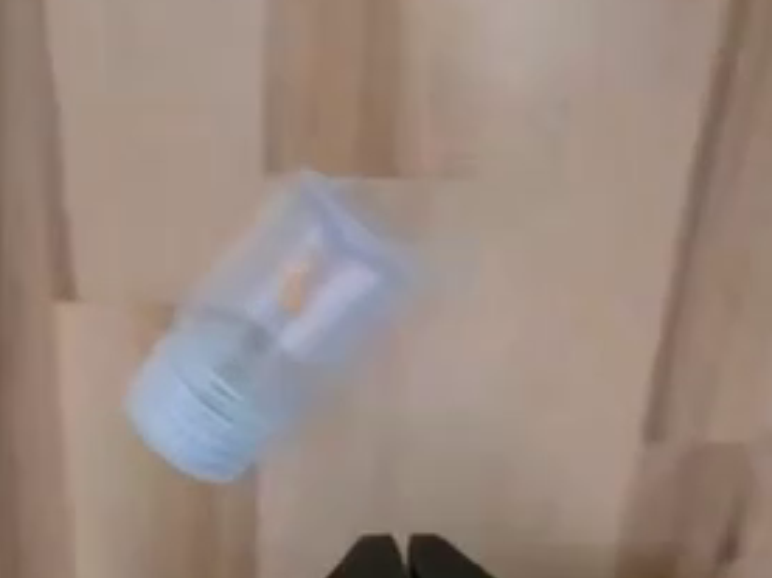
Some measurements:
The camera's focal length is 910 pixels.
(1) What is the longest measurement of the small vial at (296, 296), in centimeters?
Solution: 7.2 cm
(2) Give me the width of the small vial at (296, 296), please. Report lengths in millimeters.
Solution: 36 mm
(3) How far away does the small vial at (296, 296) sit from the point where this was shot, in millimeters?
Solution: 203 mm
